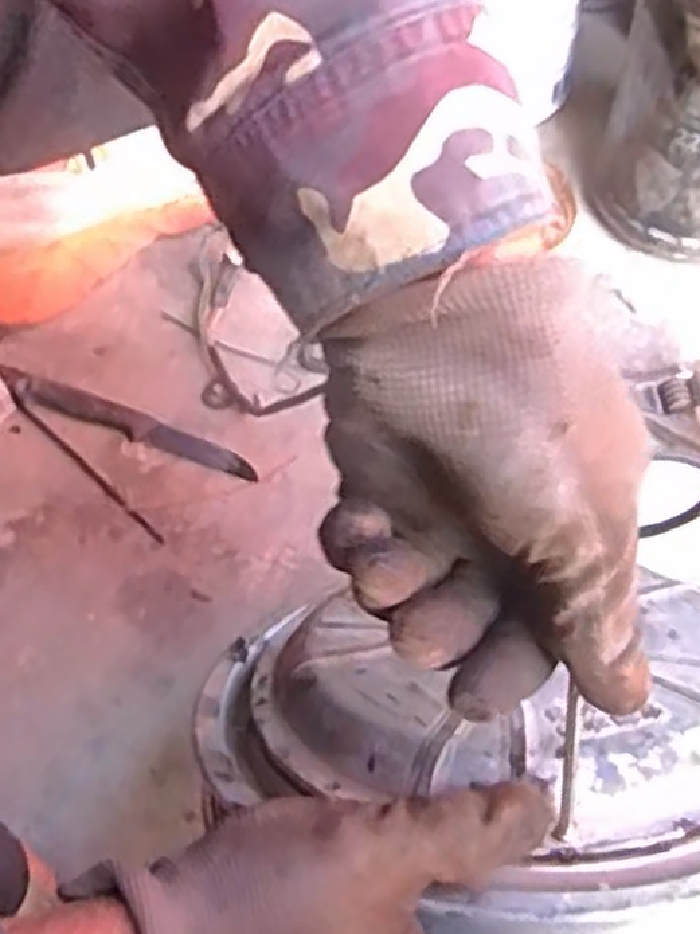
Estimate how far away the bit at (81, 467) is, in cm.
63.0
